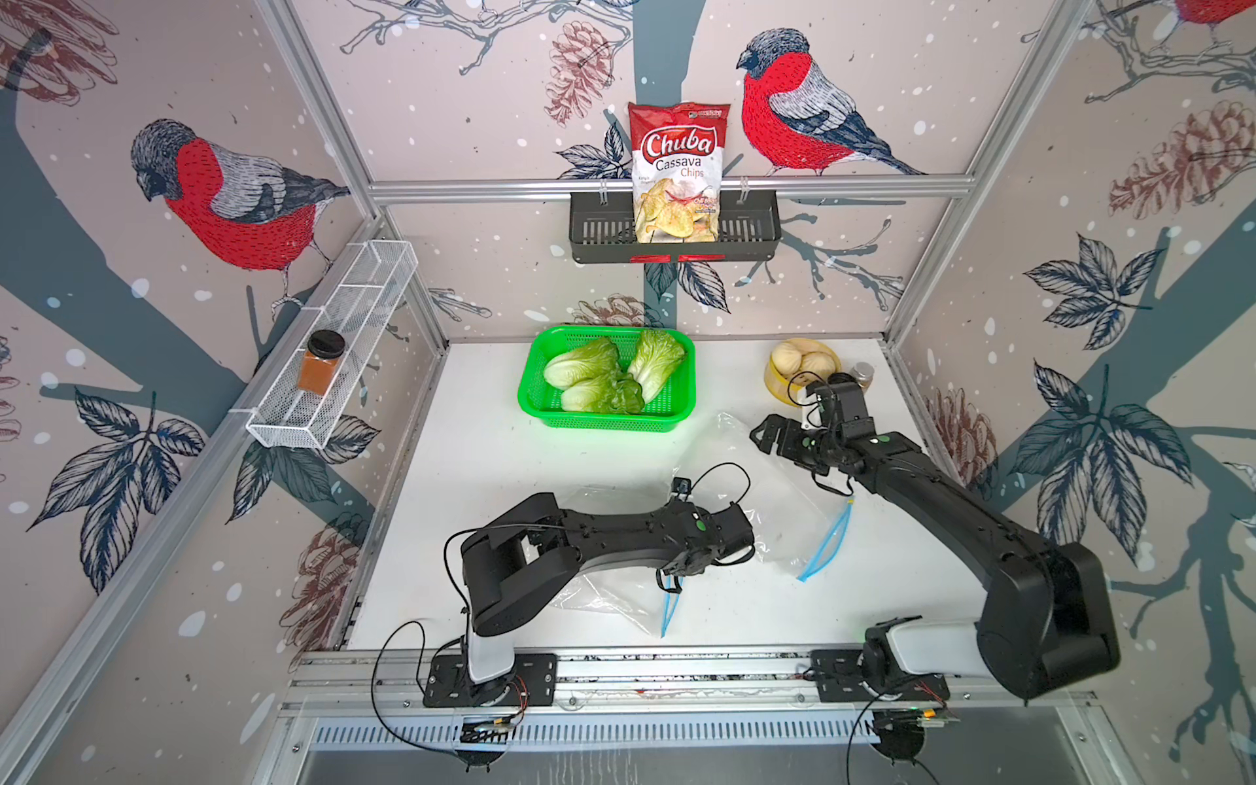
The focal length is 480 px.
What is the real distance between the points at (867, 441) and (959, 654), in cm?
25.2
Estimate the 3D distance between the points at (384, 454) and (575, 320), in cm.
54.5
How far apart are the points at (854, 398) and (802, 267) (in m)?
0.56
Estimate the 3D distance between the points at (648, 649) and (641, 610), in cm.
6.2
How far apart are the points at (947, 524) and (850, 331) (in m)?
0.85
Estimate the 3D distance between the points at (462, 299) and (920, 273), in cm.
110.7
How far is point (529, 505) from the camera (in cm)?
49.7
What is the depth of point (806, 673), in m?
0.74
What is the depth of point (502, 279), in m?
1.16
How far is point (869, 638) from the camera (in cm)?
69.0
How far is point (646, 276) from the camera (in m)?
1.17
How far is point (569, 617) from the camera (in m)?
0.83
